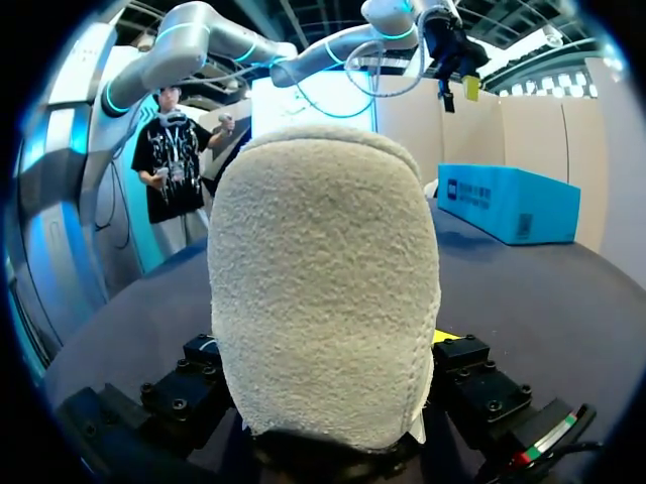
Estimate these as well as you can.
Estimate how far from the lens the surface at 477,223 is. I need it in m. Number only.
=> 0.40
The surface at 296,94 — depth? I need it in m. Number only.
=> 1.43
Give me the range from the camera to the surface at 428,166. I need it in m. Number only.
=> 1.77
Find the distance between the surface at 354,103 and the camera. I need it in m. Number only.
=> 1.49
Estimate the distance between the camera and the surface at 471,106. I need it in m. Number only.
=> 1.46
